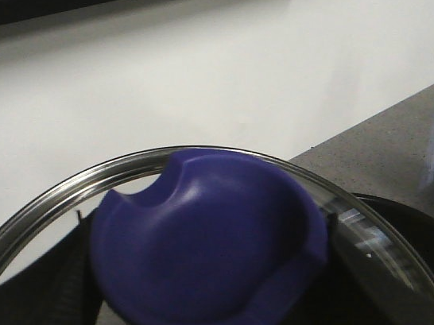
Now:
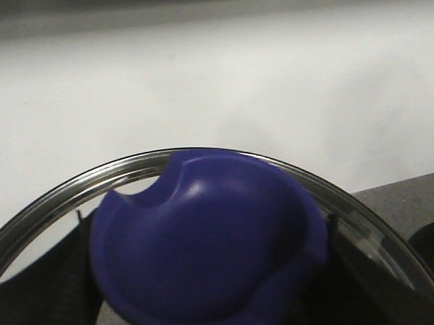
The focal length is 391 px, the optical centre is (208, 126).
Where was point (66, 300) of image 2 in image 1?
on the gripper
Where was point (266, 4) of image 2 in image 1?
[87, 31]
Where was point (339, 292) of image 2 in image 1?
on the gripper
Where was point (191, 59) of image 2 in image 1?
[19, 99]
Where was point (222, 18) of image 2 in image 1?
[42, 53]
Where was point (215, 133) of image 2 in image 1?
[71, 168]
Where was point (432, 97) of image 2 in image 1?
[278, 88]
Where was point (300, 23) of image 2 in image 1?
[130, 44]
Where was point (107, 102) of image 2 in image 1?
out of view
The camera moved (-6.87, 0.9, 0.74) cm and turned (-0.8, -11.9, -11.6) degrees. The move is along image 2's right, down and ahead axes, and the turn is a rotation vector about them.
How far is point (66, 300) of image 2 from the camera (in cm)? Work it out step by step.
Same point in image 1: it moves with the camera, so can't triangulate
Depth ~ 9.2 cm
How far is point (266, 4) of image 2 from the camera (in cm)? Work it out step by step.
Same point in image 1: (87, 31)
Lens distortion: small
Corrected for the turn = (87, 31) rotated by (0.8, 11.9, 11.6) degrees = (192, 15)
Shift in x = 192 - 266 = -74 px
Pixels from centre = 192 - 208 = -16 px
Depth = (focal length * move right - pixels from centre * move ahead) / shift = (391 * (-6.87) - (-16) * 0.74) / (-74) = (-2686.17 - (-11.84)) / (-74) = -2674.33 / (-74) = 36.1 cm
